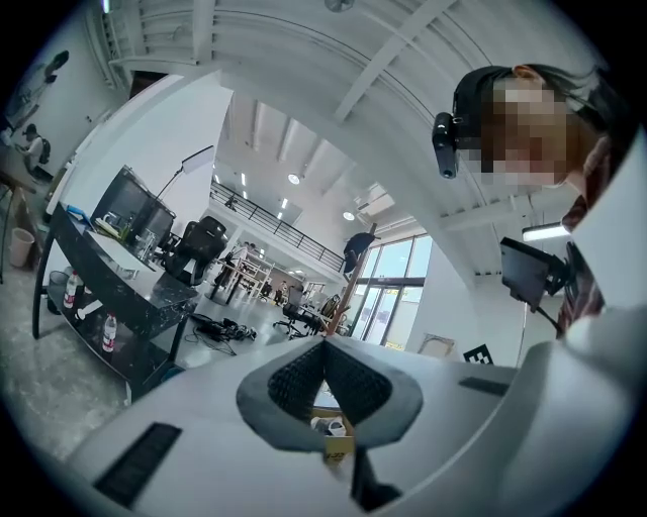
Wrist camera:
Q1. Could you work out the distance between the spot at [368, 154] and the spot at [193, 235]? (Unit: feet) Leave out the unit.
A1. 6.9

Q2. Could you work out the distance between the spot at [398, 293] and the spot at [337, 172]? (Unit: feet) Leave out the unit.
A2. 15.8

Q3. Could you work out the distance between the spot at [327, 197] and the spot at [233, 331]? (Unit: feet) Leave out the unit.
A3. 20.5

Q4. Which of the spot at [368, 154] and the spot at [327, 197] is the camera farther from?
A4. spot at [327, 197]

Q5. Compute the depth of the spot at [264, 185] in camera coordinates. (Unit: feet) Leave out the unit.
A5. 19.9

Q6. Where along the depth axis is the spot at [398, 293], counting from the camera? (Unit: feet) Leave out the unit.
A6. 15.1

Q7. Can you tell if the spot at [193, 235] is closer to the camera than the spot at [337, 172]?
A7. Yes.

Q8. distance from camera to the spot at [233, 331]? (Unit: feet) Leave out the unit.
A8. 5.7

